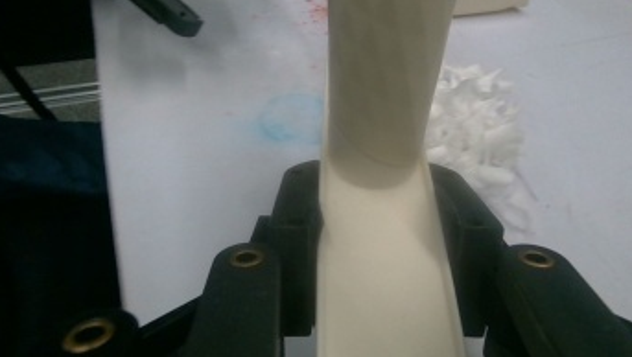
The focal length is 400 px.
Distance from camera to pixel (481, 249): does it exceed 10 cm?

no

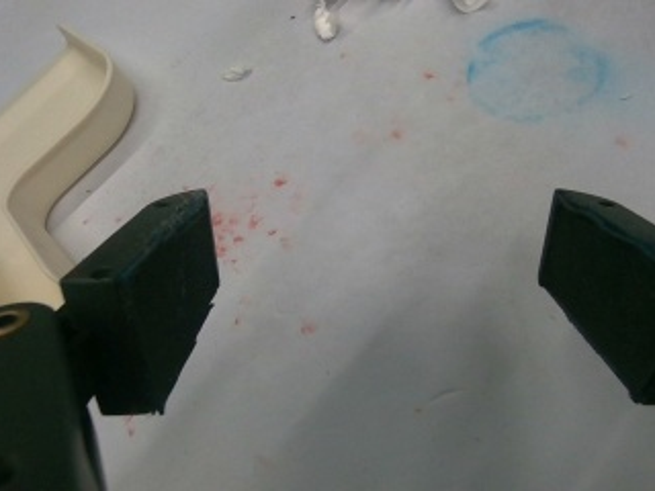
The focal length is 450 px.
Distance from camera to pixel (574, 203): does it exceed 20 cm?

no

